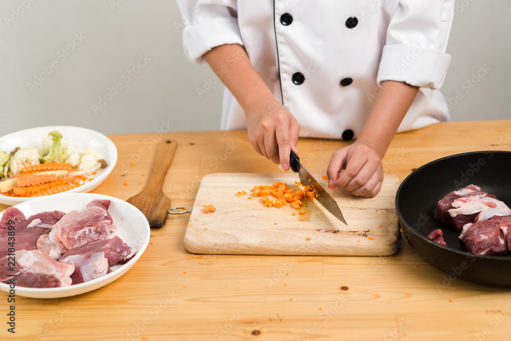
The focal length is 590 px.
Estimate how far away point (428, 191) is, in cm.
90.7
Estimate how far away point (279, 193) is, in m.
0.951
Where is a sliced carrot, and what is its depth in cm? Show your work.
Pixel: (47, 167)
Opposite edges: (21, 169), (71, 166)
Apparent size = √((71 − 21)² + (169 − 166)²) = 50 px
True size ≈ 8.7 cm
Distance from the camera = focal length × true size / apparent size = 590 × 8.7 / 50 = 102.7 cm
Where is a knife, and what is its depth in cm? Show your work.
Pixel: (316, 188)
Opposite edges: (289, 155), (347, 225)
Apparent size = √((347 − 289)² + (225 − 155)²) = 91 px
True size ≈ 14.1 cm
Distance from the camera = focal length × true size / apparent size = 590 × 14.1 / 91 = 91.4 cm
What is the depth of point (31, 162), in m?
1.047
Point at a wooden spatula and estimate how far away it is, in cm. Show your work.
Pixel: (154, 187)
Opposite edges: (149, 225), (167, 139)
Apparent size = √((167 − 149)² + (225 − 139)²) = 88 px
True size ≈ 14.7 cm
Distance from the camera = focal length × true size / apparent size = 590 × 14.7 / 88 = 98.6 cm
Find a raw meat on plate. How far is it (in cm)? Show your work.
Pixel: (82, 227)
Opposite edges: (48, 237), (111, 218)
Apparent size = √((111 − 48)² + (237 − 218)²) = 66 px
True size ≈ 9.5 cm
Distance from the camera = focal length × true size / apparent size = 590 × 9.5 / 66 = 84.9 cm
